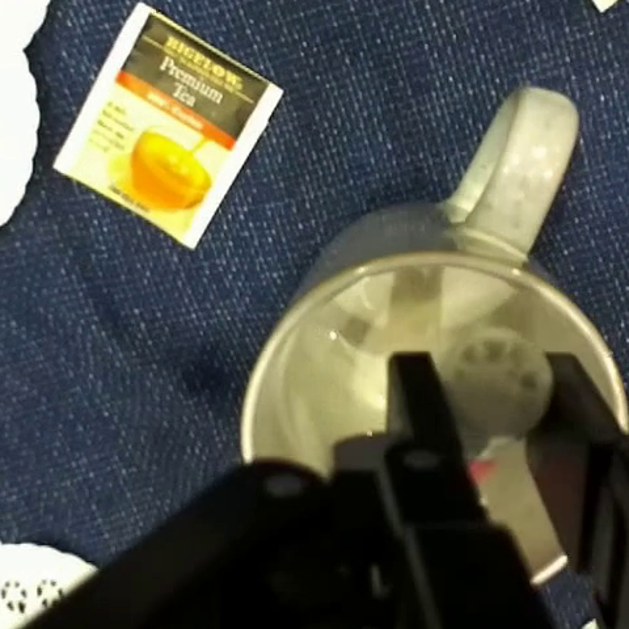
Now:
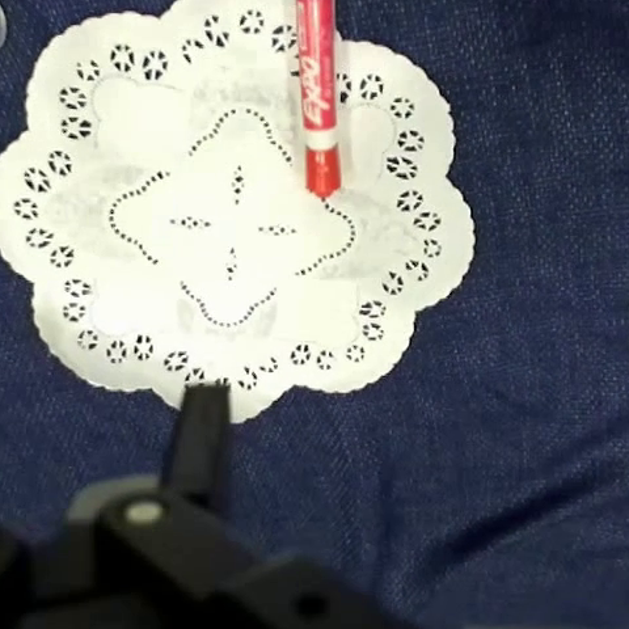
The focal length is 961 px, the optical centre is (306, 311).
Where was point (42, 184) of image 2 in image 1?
out of view
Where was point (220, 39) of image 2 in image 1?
out of view
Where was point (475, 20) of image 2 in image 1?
[154, 501]
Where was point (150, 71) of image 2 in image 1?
out of view
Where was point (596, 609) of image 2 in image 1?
out of view
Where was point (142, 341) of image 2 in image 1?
out of view
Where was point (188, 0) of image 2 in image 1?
out of view
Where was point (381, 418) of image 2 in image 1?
out of view
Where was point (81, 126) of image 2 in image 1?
out of view
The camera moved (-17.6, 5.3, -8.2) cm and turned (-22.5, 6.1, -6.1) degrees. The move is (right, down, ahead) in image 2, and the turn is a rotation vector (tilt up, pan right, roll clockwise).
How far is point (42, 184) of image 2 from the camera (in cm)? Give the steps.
Same point in image 1: out of view, so can't triangulate
Estimated depth ≈ 49.0 cm
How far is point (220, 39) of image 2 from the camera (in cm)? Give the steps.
Same point in image 1: out of view, so can't triangulate
Estimated depth ≈ 44.8 cm
